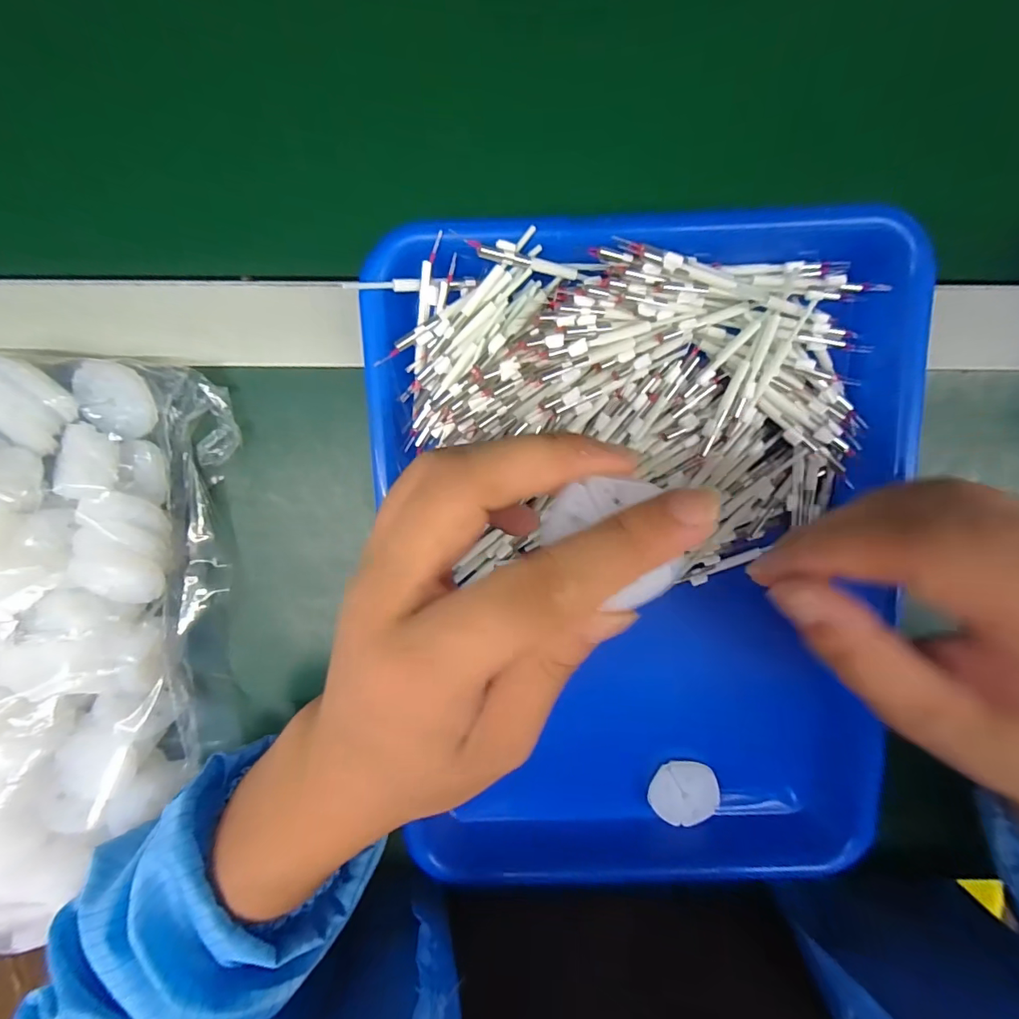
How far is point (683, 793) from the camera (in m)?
0.266
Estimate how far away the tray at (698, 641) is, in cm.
23.8
